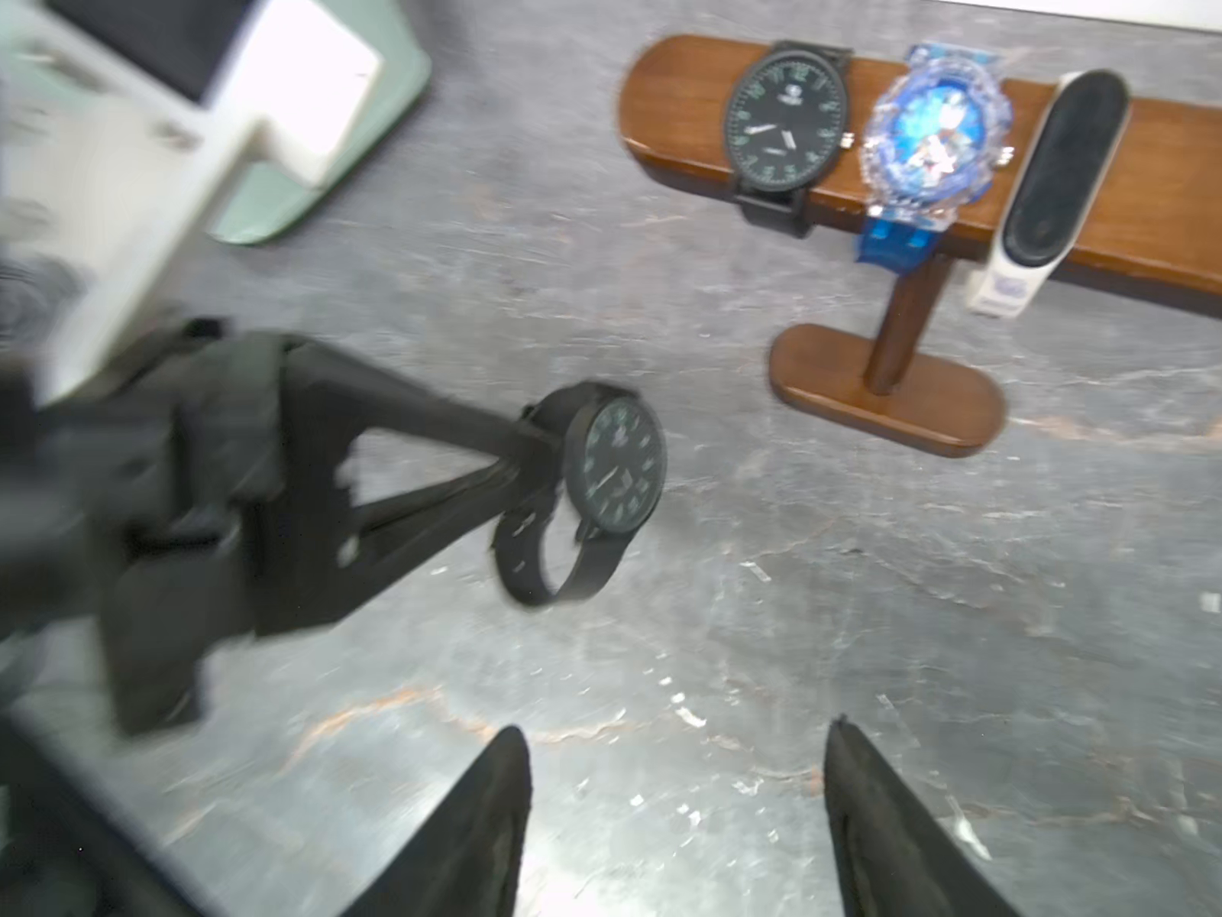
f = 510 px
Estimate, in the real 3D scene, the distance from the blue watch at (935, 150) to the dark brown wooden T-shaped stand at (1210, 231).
roughly 7.3 centimeters
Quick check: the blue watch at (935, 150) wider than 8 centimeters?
no
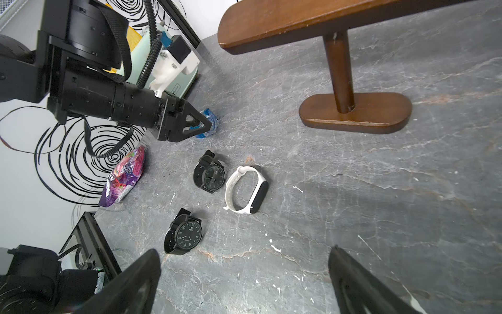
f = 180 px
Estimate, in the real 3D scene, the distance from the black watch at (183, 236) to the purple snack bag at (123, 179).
roughly 30.9 centimeters
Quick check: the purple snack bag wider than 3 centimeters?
yes
